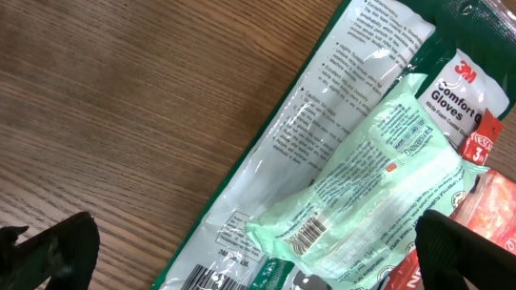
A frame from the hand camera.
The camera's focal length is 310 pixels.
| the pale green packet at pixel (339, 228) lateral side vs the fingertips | Right |
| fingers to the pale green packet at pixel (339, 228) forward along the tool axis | 51mm |
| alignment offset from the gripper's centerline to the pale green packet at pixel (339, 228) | Right 43mm; down 51mm |
